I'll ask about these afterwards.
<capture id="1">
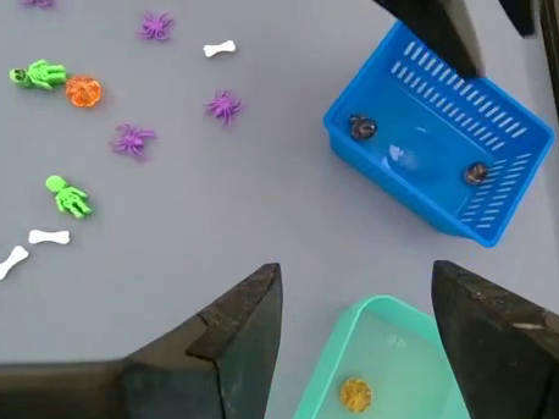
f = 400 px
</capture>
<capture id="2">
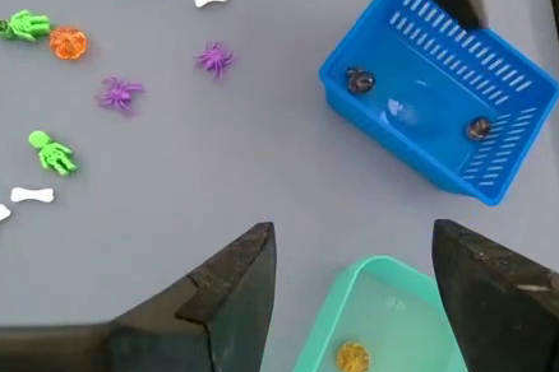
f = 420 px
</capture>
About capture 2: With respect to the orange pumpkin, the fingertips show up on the right side of the frame.
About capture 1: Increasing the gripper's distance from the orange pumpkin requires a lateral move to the right.
